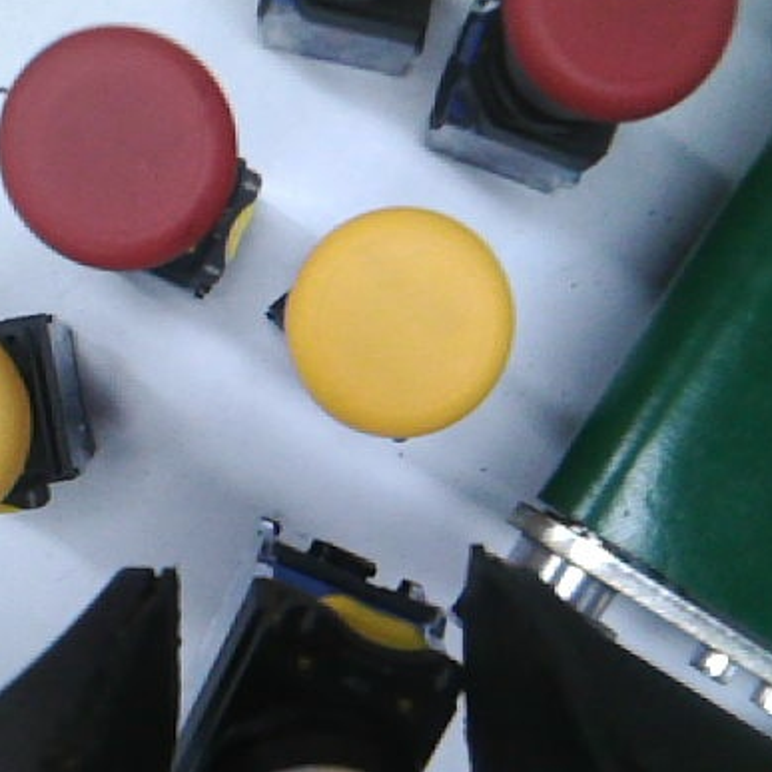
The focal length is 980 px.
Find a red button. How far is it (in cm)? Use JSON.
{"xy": [114, 128], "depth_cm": 15.7}
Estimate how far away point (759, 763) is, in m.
0.077
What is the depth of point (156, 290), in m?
0.233
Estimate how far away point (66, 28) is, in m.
0.229
